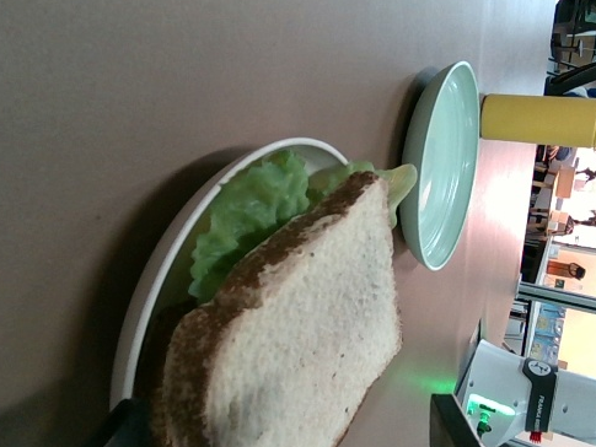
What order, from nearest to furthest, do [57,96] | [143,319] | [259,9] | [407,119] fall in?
1. [57,96]
2. [143,319]
3. [259,9]
4. [407,119]

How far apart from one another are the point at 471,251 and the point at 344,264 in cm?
58.3

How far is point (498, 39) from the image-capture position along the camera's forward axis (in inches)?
26.06

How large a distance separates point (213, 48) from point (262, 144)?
55 mm

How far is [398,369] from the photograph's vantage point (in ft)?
1.64

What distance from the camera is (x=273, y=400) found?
183 mm

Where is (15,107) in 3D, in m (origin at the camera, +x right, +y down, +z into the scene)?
(-0.081, -0.033, 0.141)

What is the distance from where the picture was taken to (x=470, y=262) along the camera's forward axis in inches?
29.16

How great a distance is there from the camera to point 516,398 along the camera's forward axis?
0.79m

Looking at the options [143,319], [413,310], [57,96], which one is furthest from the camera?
[413,310]

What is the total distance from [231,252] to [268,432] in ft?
0.23

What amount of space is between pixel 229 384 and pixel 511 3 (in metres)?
0.76

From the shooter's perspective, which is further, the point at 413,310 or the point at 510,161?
the point at 510,161

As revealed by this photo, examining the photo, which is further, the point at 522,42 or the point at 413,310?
the point at 522,42

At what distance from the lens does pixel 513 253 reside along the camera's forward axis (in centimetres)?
121.8

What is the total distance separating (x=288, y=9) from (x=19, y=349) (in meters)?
0.19

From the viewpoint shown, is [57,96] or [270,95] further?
[270,95]

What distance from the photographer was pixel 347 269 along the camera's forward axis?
0.21 metres

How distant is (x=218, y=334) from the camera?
0.16 metres

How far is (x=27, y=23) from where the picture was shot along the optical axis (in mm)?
140

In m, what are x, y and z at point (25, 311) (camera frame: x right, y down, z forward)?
(-0.085, 0.028, 0.152)

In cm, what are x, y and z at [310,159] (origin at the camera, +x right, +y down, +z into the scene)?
(0.7, -3.4, 25.4)

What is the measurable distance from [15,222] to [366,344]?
6.27 inches
